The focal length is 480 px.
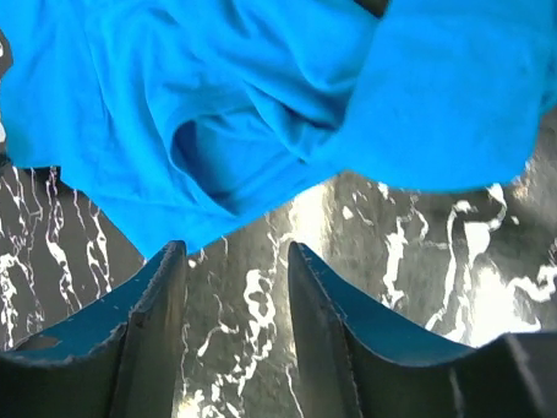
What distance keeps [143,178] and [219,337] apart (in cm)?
14.2

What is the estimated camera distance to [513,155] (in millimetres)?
242

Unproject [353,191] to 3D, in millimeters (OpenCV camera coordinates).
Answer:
(49, -12, 322)

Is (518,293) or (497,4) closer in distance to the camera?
(497,4)

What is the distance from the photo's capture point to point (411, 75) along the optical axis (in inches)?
9.72

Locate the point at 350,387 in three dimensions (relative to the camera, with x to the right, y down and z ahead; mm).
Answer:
(10, 26, 72)

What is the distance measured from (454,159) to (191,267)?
0.224m

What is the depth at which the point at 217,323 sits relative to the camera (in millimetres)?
387

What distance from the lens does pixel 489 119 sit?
23.8 cm

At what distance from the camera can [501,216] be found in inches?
11.39

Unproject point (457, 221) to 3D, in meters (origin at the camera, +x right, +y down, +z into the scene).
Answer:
(0.108, 0.007, 0.300)

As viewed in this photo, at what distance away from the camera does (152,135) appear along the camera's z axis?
0.361 metres

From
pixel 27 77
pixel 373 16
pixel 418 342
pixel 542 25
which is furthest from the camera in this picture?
pixel 27 77

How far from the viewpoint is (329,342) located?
3.38 inches

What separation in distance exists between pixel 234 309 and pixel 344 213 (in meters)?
0.120

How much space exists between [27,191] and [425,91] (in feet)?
1.258

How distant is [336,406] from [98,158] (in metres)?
0.353

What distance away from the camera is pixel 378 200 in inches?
12.45

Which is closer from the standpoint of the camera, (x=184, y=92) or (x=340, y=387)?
(x=340, y=387)

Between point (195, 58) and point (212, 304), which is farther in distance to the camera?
point (212, 304)

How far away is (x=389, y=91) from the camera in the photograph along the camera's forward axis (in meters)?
0.250

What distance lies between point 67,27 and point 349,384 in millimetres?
402

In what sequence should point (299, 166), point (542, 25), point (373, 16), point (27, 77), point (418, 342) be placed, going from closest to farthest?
point (418, 342), point (542, 25), point (373, 16), point (299, 166), point (27, 77)
